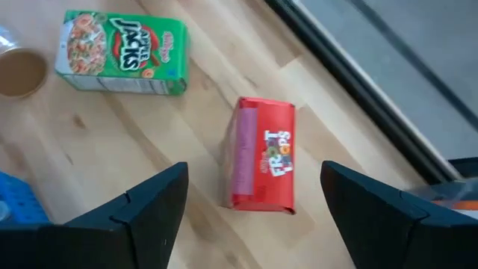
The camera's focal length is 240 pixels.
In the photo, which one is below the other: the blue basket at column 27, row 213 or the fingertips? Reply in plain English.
In the photo, the blue basket at column 27, row 213 is below the fingertips.
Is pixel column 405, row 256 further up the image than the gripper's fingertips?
No.
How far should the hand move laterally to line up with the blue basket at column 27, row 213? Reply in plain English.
With respect to the gripper tips, the lateral displacement of the blue basket at column 27, row 213 is 19.0 cm to the left.
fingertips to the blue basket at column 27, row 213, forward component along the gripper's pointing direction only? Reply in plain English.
The blue basket at column 27, row 213 lies ahead of the gripper tips, along the gripper axis, by 7.1 cm.
